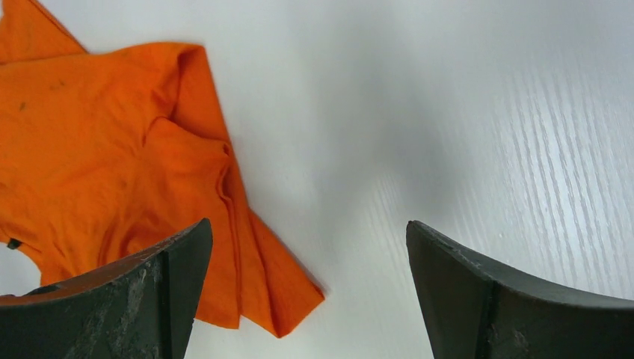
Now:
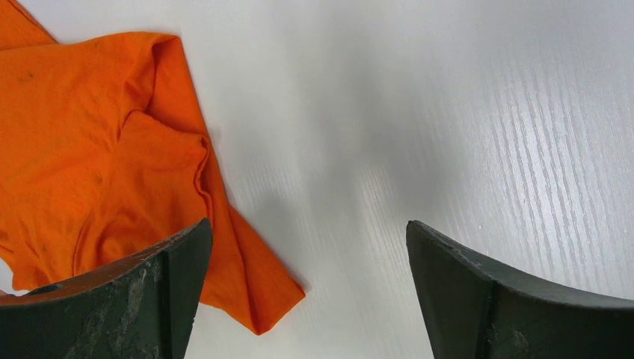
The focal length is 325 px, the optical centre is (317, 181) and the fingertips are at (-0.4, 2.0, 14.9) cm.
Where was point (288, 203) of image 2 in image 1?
[307, 207]
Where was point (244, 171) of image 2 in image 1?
[264, 176]
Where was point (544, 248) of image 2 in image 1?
[567, 257]
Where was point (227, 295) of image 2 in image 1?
[249, 299]
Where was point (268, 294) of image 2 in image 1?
[288, 297]
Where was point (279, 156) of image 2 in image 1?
[298, 161]
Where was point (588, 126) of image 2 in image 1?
[611, 133]
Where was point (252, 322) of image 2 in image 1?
[273, 326]
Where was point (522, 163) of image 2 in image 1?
[544, 172]
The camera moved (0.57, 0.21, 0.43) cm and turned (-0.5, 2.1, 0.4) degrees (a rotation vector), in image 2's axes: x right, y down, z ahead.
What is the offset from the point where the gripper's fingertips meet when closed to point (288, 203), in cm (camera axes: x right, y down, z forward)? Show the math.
In image 1: (307, 207)
Lens distortion: small
Without the rotation = (307, 207) rotated by (0.5, -2.1, -0.4) degrees = (295, 204)
Parallax in x = 295 - 288 = 7 px, too small to triangulate
Estimated depth ≈ 23.2 cm
Right of the camera = (x - centre x) * depth / focal length = (288 - 317) * 23.2 / 325 = -2.1 cm
Down from the camera = (y - centre y) * depth / focal length = (203 - 181) * 23.2 / 325 = 1.6 cm
Offset = (right, down, depth) - fingertips = (-2.1, 1.6, 23.2) - (-0.4, 2.0, 14.9) = (-1.7, -0.4, 8.3) cm
Would closing now pinch that exact spot? no
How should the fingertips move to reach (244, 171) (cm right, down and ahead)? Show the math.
In image 1: (264, 176)
Lens distortion: small
Without the rotation = (264, 176) rotated by (0.5, -2.1, -0.4) degrees = (252, 174)
Parallax in x = 252 - 244 = 8 px, too small to triangulate
Estimated depth ≈ 24.0 cm
Right of the camera = (x - centre x) * depth / focal length = (244 - 317) * 24.0 / 325 = -5.4 cm
Down from the camera = (y - centre y) * depth / focal length = (171 - 181) * 24.0 / 325 = -0.7 cm
Offset = (right, down, depth) - fingertips = (-5.4, -0.7, 24.0) - (-0.4, 2.0, 14.9) = (-5.0, -2.7, 9.1) cm
Would closing now pinch that exact spot? no
